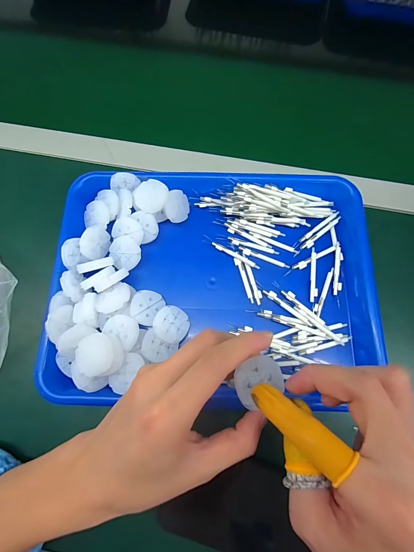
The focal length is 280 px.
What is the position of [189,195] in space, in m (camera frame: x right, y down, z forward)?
(-0.020, -0.094, 0.325)

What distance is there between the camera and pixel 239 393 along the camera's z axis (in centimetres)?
19.1

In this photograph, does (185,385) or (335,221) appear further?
(335,221)

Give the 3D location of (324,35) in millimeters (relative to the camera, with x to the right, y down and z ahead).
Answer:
(203, -415, 477)

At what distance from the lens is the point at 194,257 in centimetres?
31.0

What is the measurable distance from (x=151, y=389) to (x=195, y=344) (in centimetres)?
3.8

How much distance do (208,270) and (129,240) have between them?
9.2 cm

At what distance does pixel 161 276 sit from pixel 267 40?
51.1 centimetres

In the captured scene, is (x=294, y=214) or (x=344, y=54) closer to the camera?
(x=294, y=214)

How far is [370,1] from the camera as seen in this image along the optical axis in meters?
0.423

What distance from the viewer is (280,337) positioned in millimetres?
287

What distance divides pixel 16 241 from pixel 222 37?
51.7 centimetres

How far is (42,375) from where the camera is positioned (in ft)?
0.839

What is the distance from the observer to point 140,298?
0.279 meters

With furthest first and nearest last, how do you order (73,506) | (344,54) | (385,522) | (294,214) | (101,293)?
(344,54)
(294,214)
(101,293)
(73,506)
(385,522)

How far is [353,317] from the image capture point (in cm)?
29.2

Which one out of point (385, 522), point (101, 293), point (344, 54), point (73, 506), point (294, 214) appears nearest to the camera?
point (385, 522)

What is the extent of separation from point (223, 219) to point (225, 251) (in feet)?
0.133

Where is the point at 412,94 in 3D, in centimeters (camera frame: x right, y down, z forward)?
(39.1, -34.4, 52.6)

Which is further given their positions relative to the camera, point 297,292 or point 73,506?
point 297,292

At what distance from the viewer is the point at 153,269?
30.4 centimetres

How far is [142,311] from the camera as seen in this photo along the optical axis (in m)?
0.276
